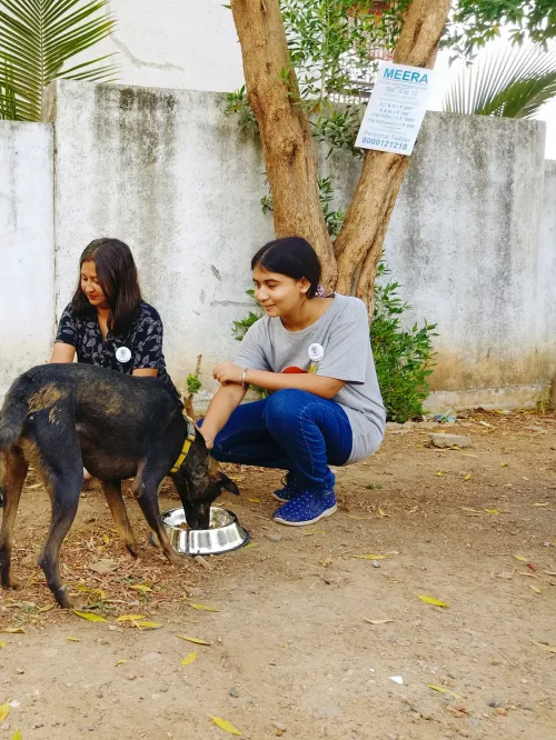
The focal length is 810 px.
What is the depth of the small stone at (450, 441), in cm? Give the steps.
Edge pixels: (429, 440), (471, 442)
Physical span ~ 32.6 cm
Span in the image = sqrt((471 - 429)**2 + (442 - 440)**2) = 42 px
Depth = focal length * physical span / span in the image = 810 * 32.6 / 42 = 628.7 cm
